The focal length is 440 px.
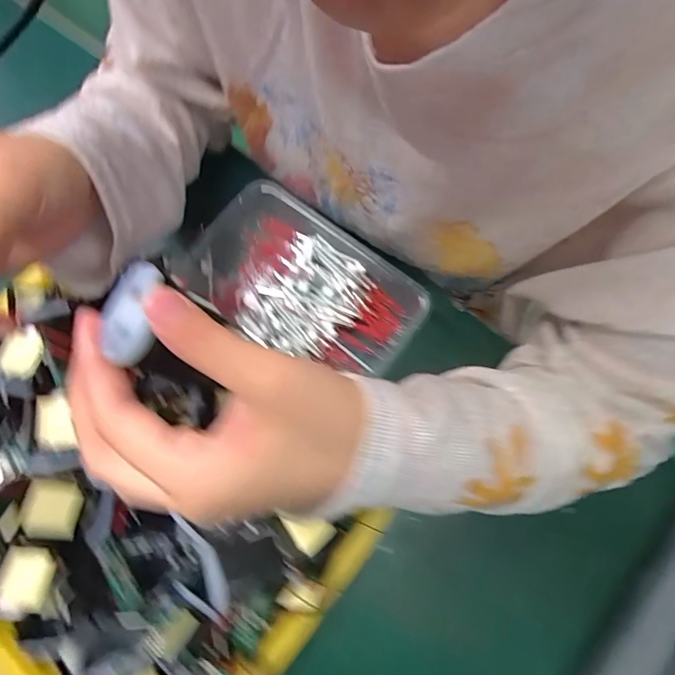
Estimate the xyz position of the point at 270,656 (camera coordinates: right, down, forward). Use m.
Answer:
(-0.042, 0.201, 0.275)

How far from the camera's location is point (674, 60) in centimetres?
15.1

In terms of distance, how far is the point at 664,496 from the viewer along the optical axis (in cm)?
32.2

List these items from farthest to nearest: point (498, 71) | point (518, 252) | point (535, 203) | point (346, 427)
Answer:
1. point (518, 252)
2. point (535, 203)
3. point (498, 71)
4. point (346, 427)

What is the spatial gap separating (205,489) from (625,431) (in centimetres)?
21.9

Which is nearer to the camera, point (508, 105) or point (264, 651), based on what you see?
point (508, 105)

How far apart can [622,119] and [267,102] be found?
0.21m

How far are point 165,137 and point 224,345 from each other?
0.21 meters

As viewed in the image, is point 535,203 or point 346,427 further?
point 535,203

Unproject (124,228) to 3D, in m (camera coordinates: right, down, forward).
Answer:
(-0.115, -0.059, 0.237)

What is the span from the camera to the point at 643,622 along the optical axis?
0.28 m

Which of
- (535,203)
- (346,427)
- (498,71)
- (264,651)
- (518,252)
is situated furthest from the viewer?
(264,651)

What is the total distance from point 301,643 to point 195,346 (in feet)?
0.76

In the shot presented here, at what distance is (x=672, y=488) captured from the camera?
1.055ft

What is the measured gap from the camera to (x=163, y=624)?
260mm

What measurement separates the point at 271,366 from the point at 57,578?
220 millimetres

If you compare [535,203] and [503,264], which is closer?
[535,203]

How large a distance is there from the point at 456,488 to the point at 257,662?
192 mm

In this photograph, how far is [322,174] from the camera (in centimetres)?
30.7

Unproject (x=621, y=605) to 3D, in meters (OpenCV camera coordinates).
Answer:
(0.193, 0.181, 0.297)

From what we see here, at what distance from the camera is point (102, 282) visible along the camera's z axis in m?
0.27

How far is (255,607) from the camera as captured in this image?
0.843 feet

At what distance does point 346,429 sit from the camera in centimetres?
15.4
